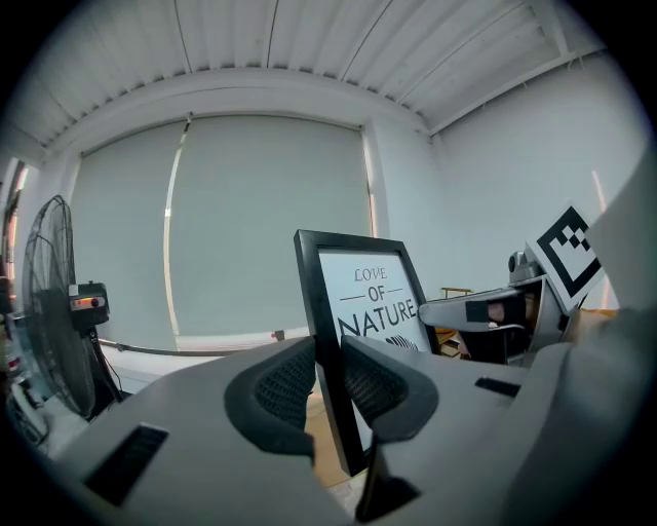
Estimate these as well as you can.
**Question:** What's the distance to pixel (287, 121) from the camera position? (in meters)
**Answer:** Around 1.34m.

**Question:** Work out how far pixel (362, 218) is from the camera's viewpoint. (in meters)
**Answer:** Around 1.63m.

**Question:** How far is it from pixel (188, 283) over to pixel (362, 218)? (in meters)
**Answer:** Around 1.80m.

